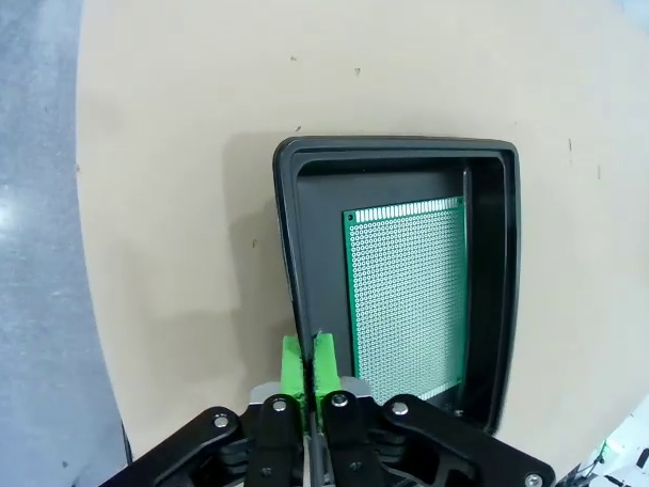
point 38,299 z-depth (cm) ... 80
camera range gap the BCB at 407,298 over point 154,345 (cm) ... 4
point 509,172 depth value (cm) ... 18
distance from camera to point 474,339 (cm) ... 22
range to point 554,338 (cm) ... 28
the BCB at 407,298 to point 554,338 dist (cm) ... 18
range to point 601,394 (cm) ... 37
